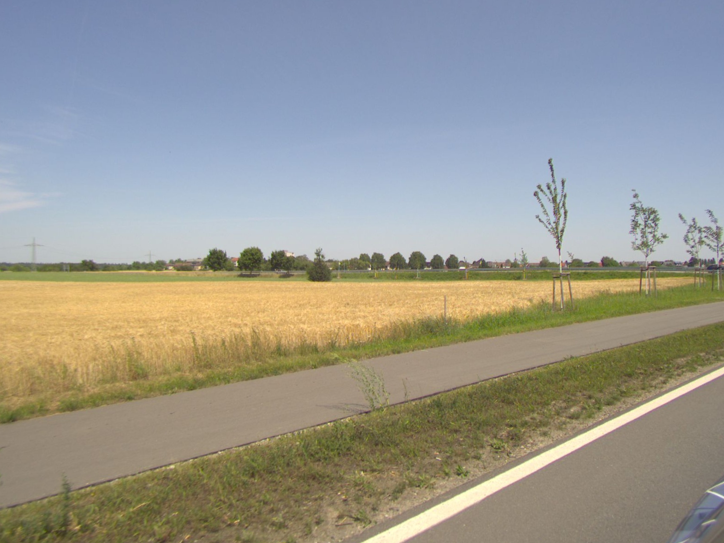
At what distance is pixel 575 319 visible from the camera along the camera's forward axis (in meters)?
16.1

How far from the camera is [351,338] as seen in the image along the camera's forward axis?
12631 mm

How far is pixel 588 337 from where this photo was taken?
41.1 feet

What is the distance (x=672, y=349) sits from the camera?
8039 mm

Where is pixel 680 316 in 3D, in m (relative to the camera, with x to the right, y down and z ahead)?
(11.56, 1.58, 16.87)

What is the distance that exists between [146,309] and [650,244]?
87.7 ft

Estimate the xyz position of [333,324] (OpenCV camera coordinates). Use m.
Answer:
(-0.77, 1.40, 12.50)

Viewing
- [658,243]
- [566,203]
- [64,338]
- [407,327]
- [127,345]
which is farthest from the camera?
[658,243]

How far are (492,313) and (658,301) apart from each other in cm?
1153

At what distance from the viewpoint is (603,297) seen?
2243 centimetres

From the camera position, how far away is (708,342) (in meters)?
8.85

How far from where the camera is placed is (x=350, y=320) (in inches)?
515

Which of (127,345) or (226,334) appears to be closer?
(127,345)

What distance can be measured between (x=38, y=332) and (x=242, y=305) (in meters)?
10.7

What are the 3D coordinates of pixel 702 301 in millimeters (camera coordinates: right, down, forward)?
(17054, 1422, 23316)

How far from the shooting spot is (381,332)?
13.2m

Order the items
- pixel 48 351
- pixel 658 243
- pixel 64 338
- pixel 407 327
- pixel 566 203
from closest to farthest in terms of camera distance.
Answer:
1. pixel 48 351
2. pixel 64 338
3. pixel 407 327
4. pixel 566 203
5. pixel 658 243

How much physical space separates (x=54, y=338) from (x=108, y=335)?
116 cm

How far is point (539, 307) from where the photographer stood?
2063 cm

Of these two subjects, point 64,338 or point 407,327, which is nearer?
point 64,338

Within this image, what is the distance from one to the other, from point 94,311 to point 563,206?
21.6 meters

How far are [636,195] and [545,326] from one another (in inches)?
603

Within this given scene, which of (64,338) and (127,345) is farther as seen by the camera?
(64,338)
